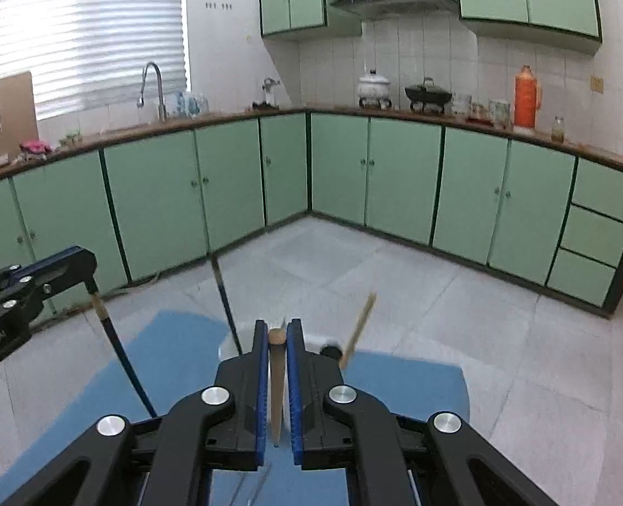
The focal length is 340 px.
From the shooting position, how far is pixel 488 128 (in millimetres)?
1447

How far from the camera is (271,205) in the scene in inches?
85.11

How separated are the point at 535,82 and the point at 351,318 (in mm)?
1474

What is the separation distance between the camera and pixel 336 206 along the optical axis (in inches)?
91.23

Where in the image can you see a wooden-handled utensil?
(275,386)

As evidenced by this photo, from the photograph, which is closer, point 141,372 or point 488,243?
point 141,372

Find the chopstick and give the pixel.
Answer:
(122, 358)

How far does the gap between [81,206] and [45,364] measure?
72.0cm

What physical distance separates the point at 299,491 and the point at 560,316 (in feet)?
5.417

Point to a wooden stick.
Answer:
(359, 325)

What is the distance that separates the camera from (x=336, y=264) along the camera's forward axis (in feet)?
6.121

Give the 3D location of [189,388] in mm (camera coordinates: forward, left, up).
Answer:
(477, 186, -216)

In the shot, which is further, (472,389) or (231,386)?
(472,389)

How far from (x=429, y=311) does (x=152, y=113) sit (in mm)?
1955

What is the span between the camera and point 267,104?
80.69 inches

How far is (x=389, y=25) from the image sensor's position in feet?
6.667

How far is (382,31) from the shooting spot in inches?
82.09

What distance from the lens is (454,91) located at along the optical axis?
6.406 ft

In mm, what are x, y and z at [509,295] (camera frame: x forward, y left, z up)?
(1564, -1054, -226)

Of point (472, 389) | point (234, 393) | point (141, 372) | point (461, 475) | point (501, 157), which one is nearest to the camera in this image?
point (461, 475)
